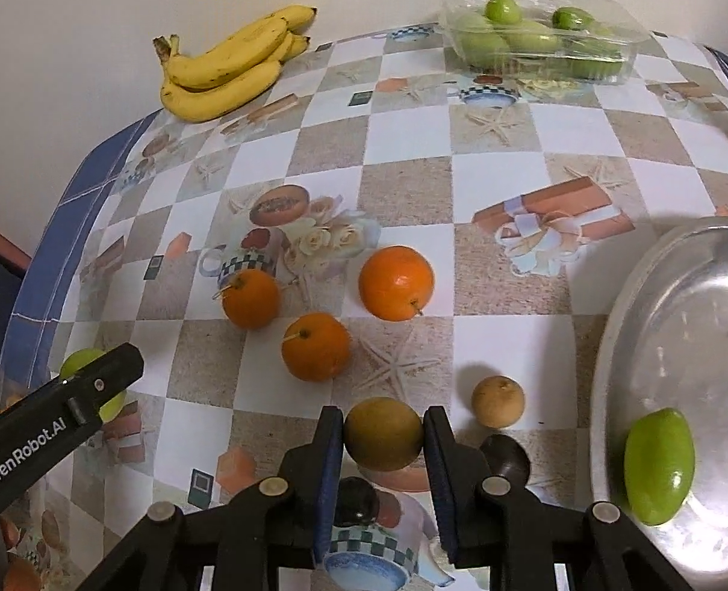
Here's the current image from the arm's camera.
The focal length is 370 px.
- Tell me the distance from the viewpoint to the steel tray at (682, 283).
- 15.1cm
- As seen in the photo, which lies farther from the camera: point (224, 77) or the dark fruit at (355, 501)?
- point (224, 77)
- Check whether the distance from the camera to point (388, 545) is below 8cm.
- no
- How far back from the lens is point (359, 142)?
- 28.0cm
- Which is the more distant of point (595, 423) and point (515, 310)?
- point (515, 310)
